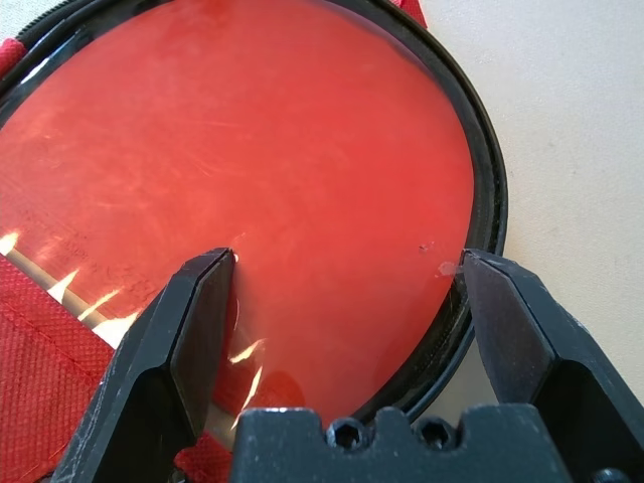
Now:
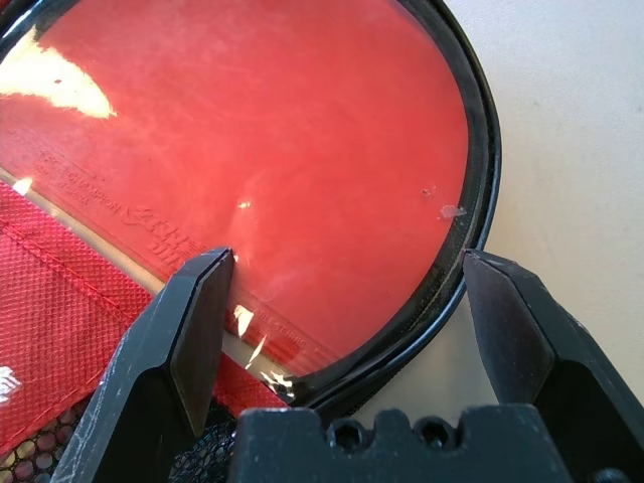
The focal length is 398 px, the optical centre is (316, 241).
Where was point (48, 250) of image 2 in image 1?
[22, 313]
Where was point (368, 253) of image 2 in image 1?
[359, 316]
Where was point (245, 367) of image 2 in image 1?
[221, 441]
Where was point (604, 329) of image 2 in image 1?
hidden
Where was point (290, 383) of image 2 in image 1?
hidden
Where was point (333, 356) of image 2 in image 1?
hidden
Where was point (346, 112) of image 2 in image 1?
[341, 162]
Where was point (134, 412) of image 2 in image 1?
on the gripper
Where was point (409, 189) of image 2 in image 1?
[405, 246]
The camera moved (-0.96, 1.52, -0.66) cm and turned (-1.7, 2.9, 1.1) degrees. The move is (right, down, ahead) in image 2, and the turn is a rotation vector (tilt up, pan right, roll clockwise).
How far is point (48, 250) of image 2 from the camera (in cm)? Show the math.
Match in image 1: (22, 313)
Lens distortion: small
With the camera's turn undone = (22, 313) rotated by (1.7, -2.9, -1.1) degrees = (-7, 309)
Parallax in y = 309 − 250 = 59 px
Pixels from centre = 309 − 241 = 68 px
Depth = (focal length × move down − pixels from centre × move ahead) / parallax = (398 × 1.52 − 68 × (-0.66)) / 59 = (604.96 − (-44.88)) / 59 = 649.84 / 59 = 11.0 cm
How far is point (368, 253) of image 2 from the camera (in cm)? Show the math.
Match in image 1: (359, 316)
Lens distortion: small
With the camera's turn undone = (359, 316) rotated by (1.7, -2.9, -1.1) degrees = (340, 303)
Parallax in y = 303 − 253 = 50 px
Pixels from centre = 303 − 241 = 62 px
Depth = (focal length × move down − pixels from centre × move ahead) / parallax = (398 × 1.52 − 62 × (-0.66)) / 50 = (604.96 − (-40.92)) / 50 = 645.88 / 50 = 12.9 cm
